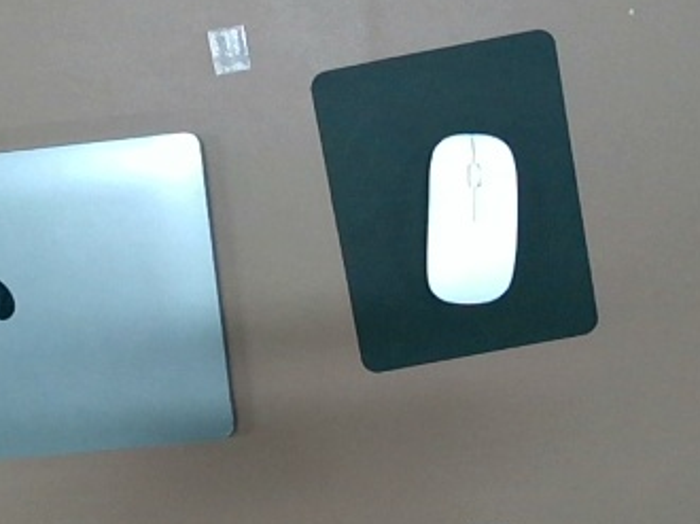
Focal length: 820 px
(1) So how far away from us is the surface at column 334, row 51 in this picture?
A: 54.3 cm B: 104.8 cm
Solution: A
(2) Give me the range from the camera to the surface at column 637, row 219.
A: 237.6 cm B: 91.8 cm C: 147.7 cm D: 57.1 cm
Solution: D
(3) I'd like the distance from the camera to the surface at column 329, row 94.
A: 28.4 cm B: 54.7 cm
Solution: B
(4) Depth of the surface at column 675, row 480 from the viewer?
A: 59.8 cm B: 41.5 cm
Solution: A
